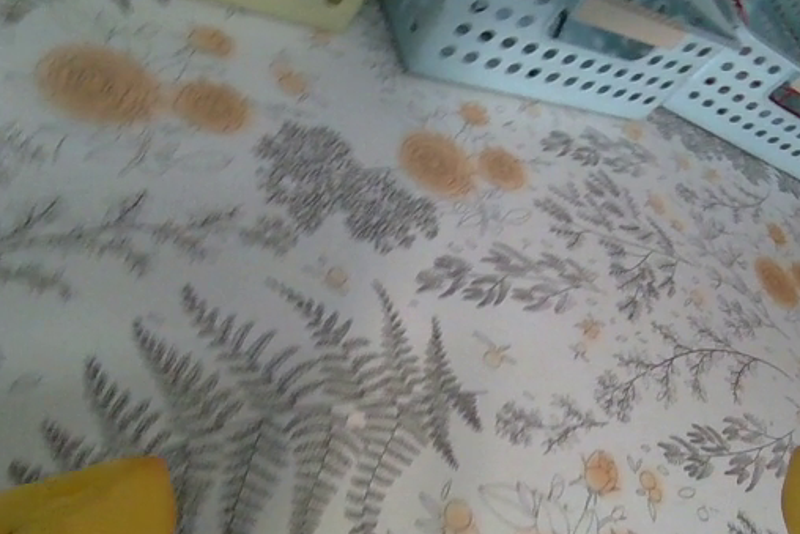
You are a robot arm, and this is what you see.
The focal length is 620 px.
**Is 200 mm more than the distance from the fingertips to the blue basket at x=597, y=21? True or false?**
False

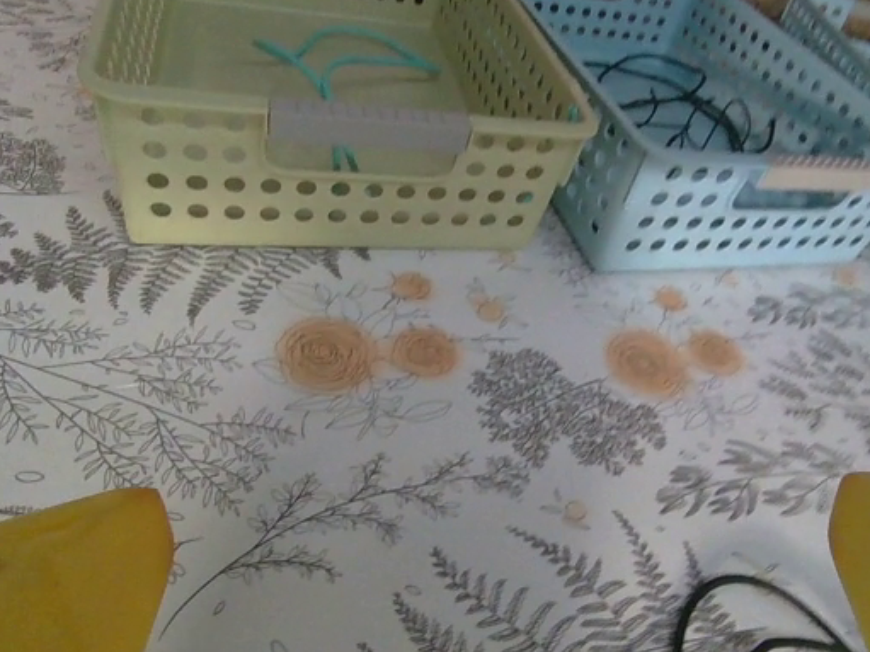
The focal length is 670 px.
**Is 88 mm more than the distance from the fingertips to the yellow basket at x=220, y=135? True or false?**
False

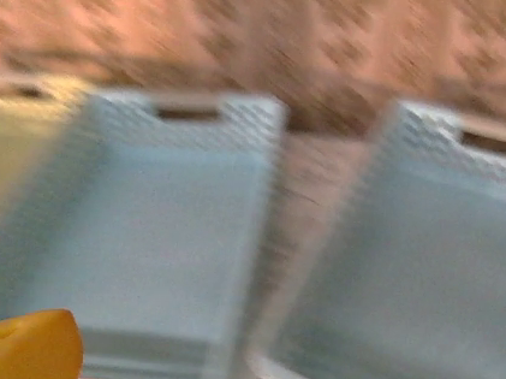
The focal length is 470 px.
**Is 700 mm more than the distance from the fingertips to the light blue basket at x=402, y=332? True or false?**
True

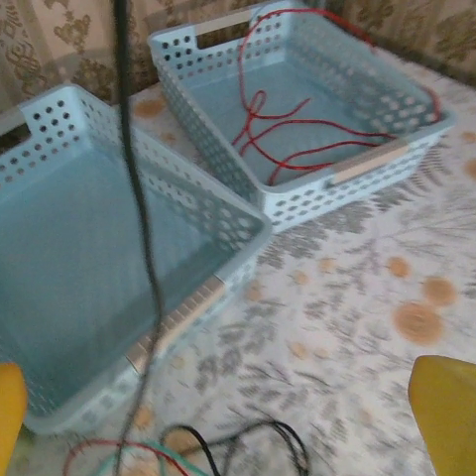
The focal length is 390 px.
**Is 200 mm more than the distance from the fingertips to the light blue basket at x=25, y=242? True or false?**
False

